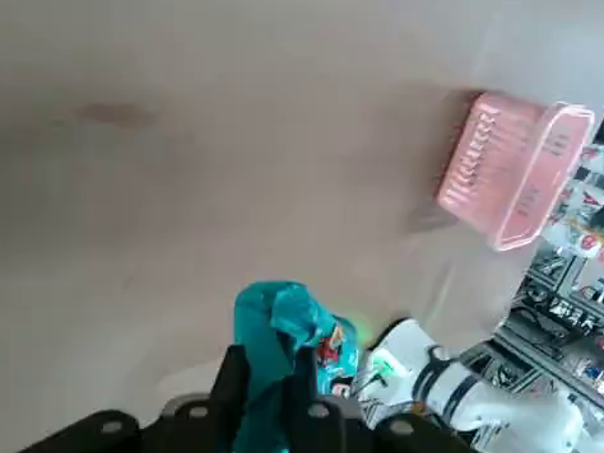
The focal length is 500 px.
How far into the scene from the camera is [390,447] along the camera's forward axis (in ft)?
0.34

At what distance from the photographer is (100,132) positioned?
47.3cm

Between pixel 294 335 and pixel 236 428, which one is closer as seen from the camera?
pixel 236 428

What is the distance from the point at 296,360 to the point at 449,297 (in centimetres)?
117.7

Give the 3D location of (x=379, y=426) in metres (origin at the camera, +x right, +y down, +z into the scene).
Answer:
(0.017, 0.045, 0.112)

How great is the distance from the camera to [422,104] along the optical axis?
0.79 metres

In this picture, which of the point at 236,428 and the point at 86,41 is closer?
the point at 236,428

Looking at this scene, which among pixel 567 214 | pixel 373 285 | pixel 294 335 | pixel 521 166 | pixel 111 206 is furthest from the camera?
pixel 567 214

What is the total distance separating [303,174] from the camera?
27.12 inches

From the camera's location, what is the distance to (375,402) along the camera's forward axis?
1.14m

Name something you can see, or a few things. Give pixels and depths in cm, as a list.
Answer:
- teal box (275, 364): 14.1 cm

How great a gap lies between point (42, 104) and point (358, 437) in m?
0.43

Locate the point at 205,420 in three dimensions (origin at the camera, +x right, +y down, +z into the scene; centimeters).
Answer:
(-2.1, 4.2, 10.8)

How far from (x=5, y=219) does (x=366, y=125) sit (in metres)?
0.48

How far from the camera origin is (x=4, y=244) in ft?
1.53

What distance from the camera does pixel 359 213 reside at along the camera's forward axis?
820mm

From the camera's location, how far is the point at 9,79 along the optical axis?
402 millimetres

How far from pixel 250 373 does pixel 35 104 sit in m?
0.39
